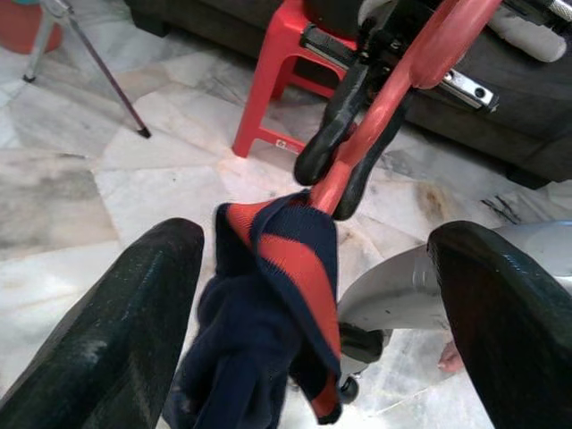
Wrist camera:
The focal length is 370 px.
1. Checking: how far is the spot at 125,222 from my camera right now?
915 millimetres
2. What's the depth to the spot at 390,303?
379 millimetres
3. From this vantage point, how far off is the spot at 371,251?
1057 millimetres
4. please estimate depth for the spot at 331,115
212 millimetres
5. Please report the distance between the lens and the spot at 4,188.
879 millimetres
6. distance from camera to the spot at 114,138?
1049 millimetres
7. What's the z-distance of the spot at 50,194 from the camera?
899 millimetres
